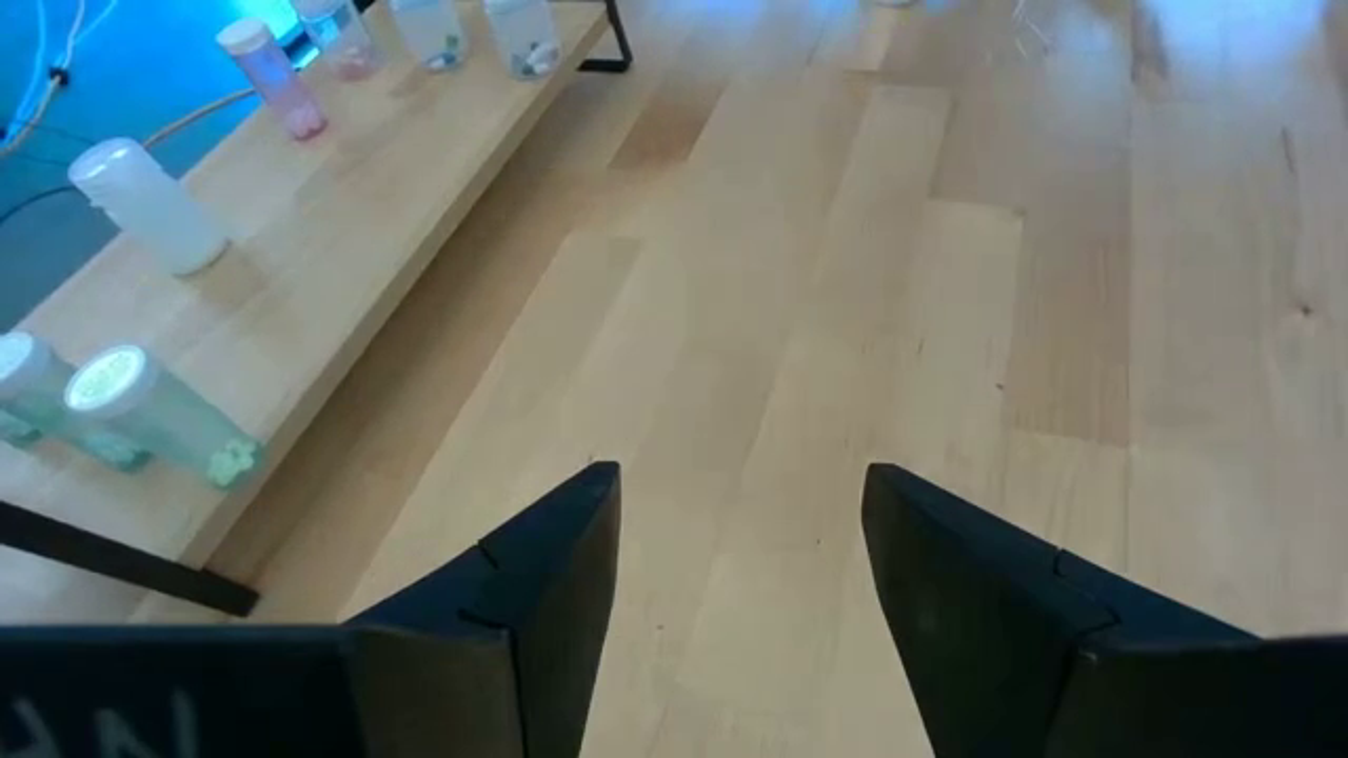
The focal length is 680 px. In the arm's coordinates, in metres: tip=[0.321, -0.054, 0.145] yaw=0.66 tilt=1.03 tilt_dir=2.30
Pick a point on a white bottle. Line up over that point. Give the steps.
White bottle: pixel (119, 177)
Going straight down, the gripper lands at: (763, 725)
Error right in the image ≈ -0.278 m
Error up in the image ≈ 0.217 m
Image right, in the arm's axes = (cos(yaw), sin(yaw)) = (cos(0.66), sin(0.66)) = (0.790, 0.613)
Image up, in the arm's axes = (-sin(yaw), cos(yaw)) = (-0.613, 0.790)
Move = error right × image right + error up × image up = -0.278 × (0.790, 0.613) + 0.217 × (-0.613, 0.790) = (-0.353, 0.001) m
Goal = tip + move = (0.321, -0.054) + (-0.353, 0.001) = (-0.032, -0.053) m
Distance to move = √((-0.353)² + 0.001²) = 0.353 m
Lined up before the move (within 0.02 m)? 0.353 ≥ 0.02, so no
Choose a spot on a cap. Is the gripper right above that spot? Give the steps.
Cap: pixel (245, 34)
Going straight down, the gripper lands at: (763, 725)
Error right in the image ≈ -0.248 m
Error up in the image ≈ 0.317 m
Image right, in the arm's axes = (cos(yaw), sin(yaw)) = (cos(0.66), sin(0.66)) = (0.790, 0.613)
Image up, in the arm's axes = (-sin(yaw), cos(yaw)) = (-0.613, 0.790)
Move = error right × image right + error up × image up = -0.248 × (0.790, 0.613) + 0.317 × (-0.613, 0.790) = (-0.390, 0.098) m
Goal = tip + move = (0.321, -0.054) + (-0.390, 0.098) = (-0.069, 0.044) m
Distance to move = √((-0.390)² + 0.098²) = 0.402 m
Lined up (within 0.02 m)? 0.402 ≥ 0.02, so no
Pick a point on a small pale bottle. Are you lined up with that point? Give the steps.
Small pale bottle: pixel (123, 392)
Going straight down, the gripper lands at: (763, 725)
Error right in the image ≈ -0.199 m
Error up in the image ≈ 0.082 m
Image right, in the arm's axes = (cos(yaw), sin(yaw)) = (cos(0.66), sin(0.66)) = (0.790, 0.613)
Image up, in the arm's axes = (-sin(yaw), cos(yaw)) = (-0.613, 0.790)
Move = error right × image right + error up × image up = -0.199 × (0.790, 0.613) + 0.082 × (-0.613, 0.790) = (-0.207, -0.057) m
Goal = tip + move = (0.321, -0.054) + (-0.207, -0.057) = (0.114, -0.111) m
Distance to move = √((-0.207)² + (-0.057)²) = 0.215 m
Lined up (within 0.02 m)? 0.215 ≥ 0.02, so no
